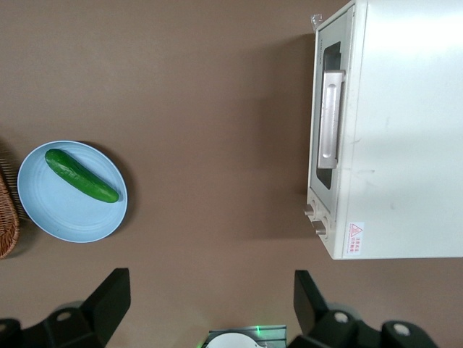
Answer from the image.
the plate at <68, 214>_width (centimetres): 21.7
closer one (the silver bar handle, the plate at <68, 214>): silver bar handle
